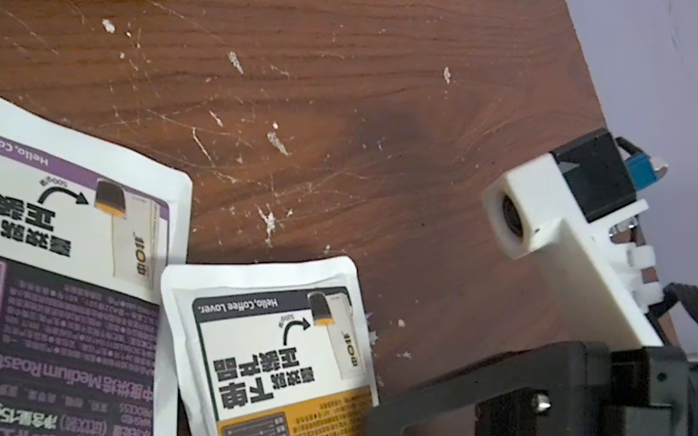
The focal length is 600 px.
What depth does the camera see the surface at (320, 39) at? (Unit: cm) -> 32.0 centimeters
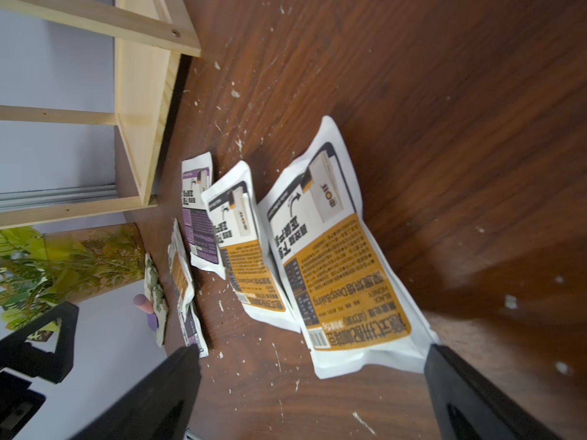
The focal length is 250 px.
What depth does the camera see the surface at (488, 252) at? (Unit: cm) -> 9.6 centimeters
